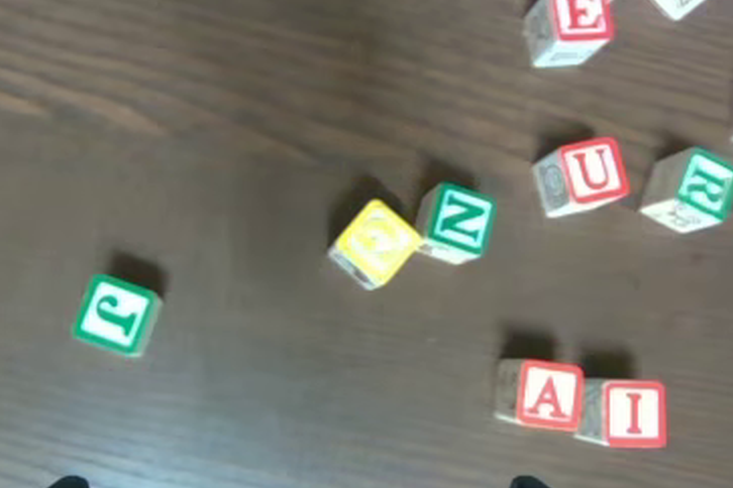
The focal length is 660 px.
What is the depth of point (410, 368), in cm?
33.2
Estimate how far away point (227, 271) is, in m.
0.330
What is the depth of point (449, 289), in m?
0.338
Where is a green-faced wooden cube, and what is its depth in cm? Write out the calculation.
Location: (118, 305)
Opposite edges: (83, 303), (149, 328)
Apparent span = √((149 - 83)² + (328 - 303)²) = 71 px
Actual span ≈ 3.1 cm
Depth = focal length · actual span / apparent span = 660 · 3.1 / 71 = 28.8 cm
